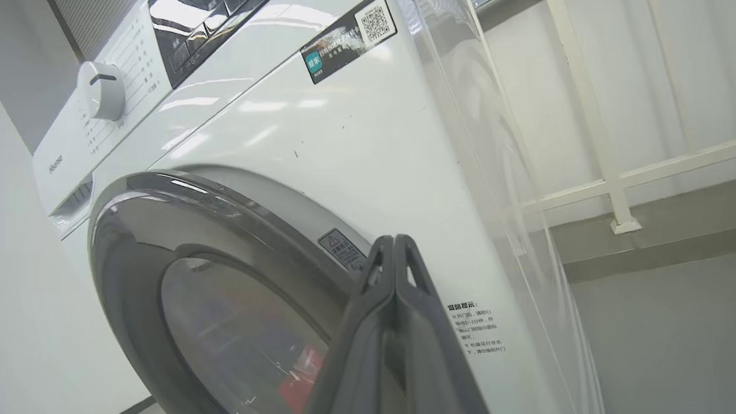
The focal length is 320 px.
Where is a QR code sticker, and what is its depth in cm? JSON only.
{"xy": [377, 29], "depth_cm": 17.8}
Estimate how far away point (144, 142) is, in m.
0.299
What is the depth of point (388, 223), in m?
0.209
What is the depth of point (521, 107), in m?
0.783
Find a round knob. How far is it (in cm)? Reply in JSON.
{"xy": [99, 75], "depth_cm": 28.6}
